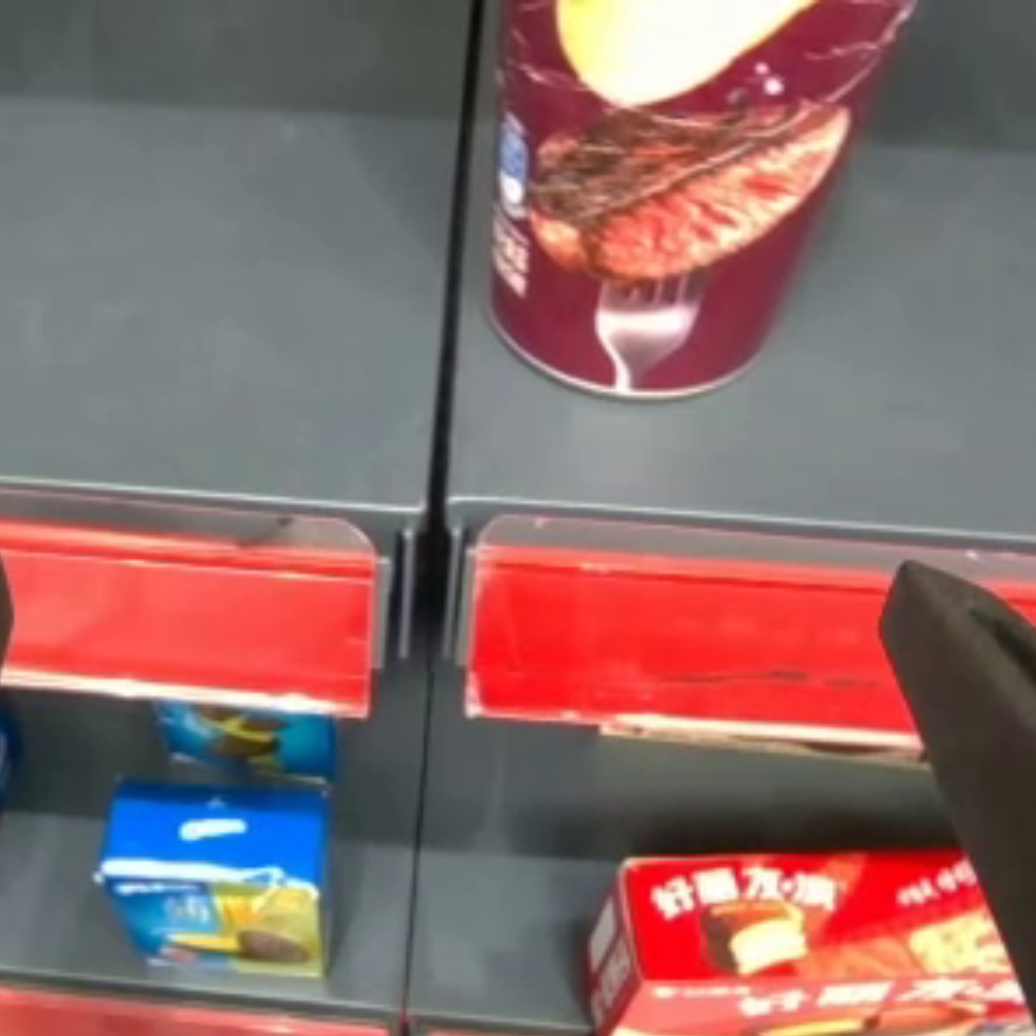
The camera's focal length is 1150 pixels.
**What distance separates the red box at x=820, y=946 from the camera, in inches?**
18.5 in

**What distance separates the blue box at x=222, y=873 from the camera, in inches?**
18.9 in

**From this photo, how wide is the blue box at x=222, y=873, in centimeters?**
9.7 cm

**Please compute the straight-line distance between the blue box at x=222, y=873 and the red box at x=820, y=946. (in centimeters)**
25.1 cm

